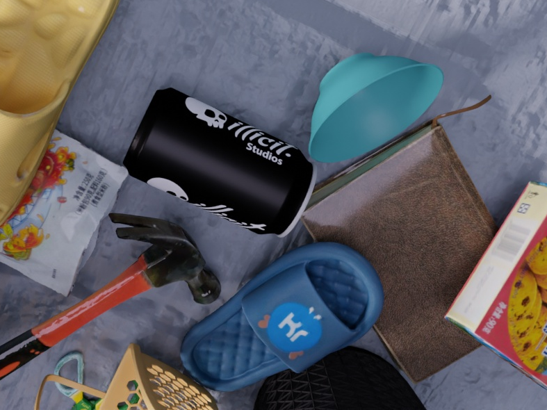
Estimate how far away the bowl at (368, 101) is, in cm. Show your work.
Opposite edges: (319, 85), (442, 85)
Real size across the view ~ 10.0 cm
Apparent size = 442 - 319 = 123 px
Focal length ~ 640 px
Depth = focal length * real size / apparent size = 640 * 10.0 / 123 = 52.0 cm
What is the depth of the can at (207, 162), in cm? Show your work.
Opposite edges: (137, 125), (306, 205)
Real size across the view ~ 15.5 cm
Apparent size = sqrt((306 - 137)**2 + (205 - 125)**2) = 187 px
Depth = focal length * real size / apparent size = 640 * 15.5 / 187 = 53.0 cm
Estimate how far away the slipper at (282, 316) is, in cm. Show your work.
Opposite edges: (188, 374), (375, 270)
Real size across the view ~ 19.1 cm
Apparent size = sqrt((375 - 188)**2 + (374 - 270)**2) = 214 px
Depth = focal length * real size / apparent size = 640 * 19.1 / 214 = 57.1 cm
